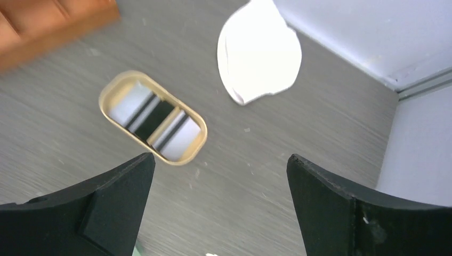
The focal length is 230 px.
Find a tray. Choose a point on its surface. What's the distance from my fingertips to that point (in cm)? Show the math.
Where the fingertips would meet: at (218, 159), depth ≈ 14.9 cm
Tray: at (120, 87), depth ≈ 43.4 cm
Ahead = object depth - fingertip depth = 43.4 - 14.9 = 28.5 cm
Right of the fingertips ≈ -19.2 cm
Down from the fingertips ≈ -10.0 cm
Straight-line distance = sqrt(ahead^2 + right^2 + down^2) = sqrt(28.5^2 + (-19.2)^2 + (-10.0)^2) = 35.8 cm
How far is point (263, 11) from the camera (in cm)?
54.7
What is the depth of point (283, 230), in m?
0.450
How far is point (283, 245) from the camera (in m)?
0.443
